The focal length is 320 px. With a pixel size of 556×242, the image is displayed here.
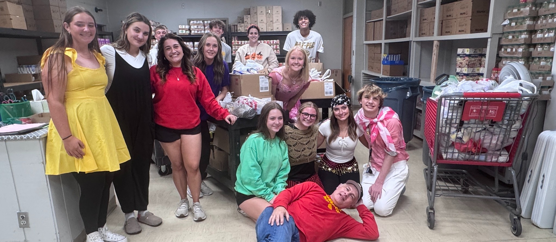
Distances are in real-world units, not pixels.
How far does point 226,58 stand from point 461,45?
305 cm

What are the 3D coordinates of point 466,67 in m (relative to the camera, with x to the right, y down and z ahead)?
(2.03, -0.58, 3.49)

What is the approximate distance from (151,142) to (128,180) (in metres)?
0.29

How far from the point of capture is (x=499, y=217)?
94.7 inches

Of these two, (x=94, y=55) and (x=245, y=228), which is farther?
(x=245, y=228)

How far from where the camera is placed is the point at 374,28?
19.9 feet

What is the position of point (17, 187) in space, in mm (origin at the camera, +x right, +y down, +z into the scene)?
(-1510, 384, 1878)

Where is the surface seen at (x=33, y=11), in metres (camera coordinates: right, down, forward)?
(-3.23, -1.45, 4.28)

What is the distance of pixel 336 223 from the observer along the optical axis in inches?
79.7

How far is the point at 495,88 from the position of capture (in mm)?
2365

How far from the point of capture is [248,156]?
2.16 meters

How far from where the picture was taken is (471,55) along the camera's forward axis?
3.46 metres

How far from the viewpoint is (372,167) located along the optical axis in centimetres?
268

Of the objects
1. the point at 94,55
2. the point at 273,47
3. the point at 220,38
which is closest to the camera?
the point at 94,55

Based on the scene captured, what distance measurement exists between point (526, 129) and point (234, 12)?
647 cm

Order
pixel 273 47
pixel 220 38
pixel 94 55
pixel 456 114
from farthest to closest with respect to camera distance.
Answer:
pixel 273 47 → pixel 220 38 → pixel 456 114 → pixel 94 55

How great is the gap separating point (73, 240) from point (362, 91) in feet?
7.46

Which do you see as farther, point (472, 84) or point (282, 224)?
point (472, 84)

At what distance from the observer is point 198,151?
233 centimetres

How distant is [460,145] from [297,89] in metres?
1.40

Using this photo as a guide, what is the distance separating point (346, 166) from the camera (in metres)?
2.60

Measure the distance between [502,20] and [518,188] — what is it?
154 centimetres
